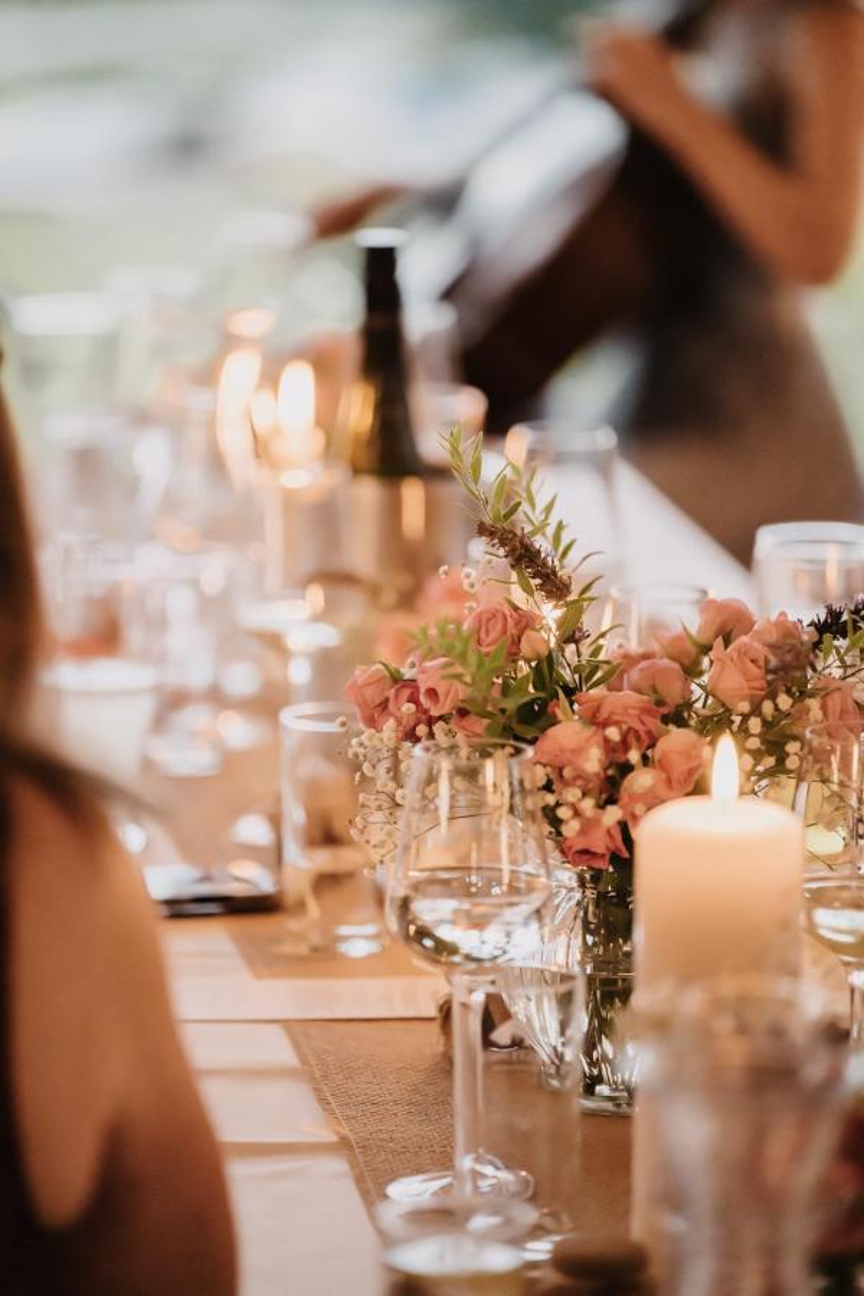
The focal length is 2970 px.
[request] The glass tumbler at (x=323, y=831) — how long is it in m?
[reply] The longest measurement of the glass tumbler at (x=323, y=831) is around 0.14 metres.
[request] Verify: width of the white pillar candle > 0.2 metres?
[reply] No.
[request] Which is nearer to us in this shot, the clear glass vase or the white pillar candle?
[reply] Of the two, the clear glass vase and the white pillar candle, the one nearest the camera is the white pillar candle.
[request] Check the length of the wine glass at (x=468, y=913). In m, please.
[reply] At full length, the wine glass at (x=468, y=913) measures close to 0.18 metres.
